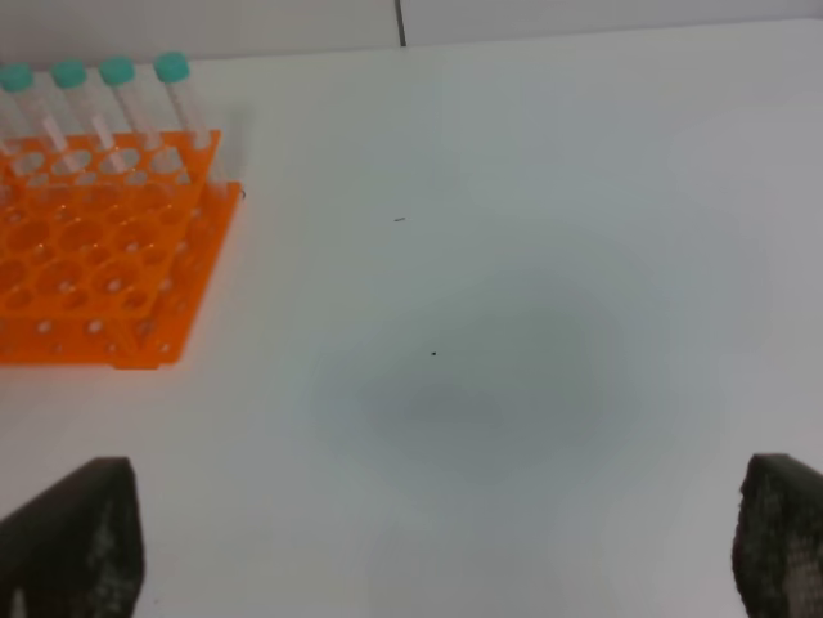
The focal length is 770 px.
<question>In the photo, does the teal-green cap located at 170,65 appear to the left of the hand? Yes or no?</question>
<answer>yes</answer>
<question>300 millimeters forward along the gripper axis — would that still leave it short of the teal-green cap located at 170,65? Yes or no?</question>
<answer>yes</answer>
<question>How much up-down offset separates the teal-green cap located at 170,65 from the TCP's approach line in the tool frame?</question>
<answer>up 31 millimeters</answer>
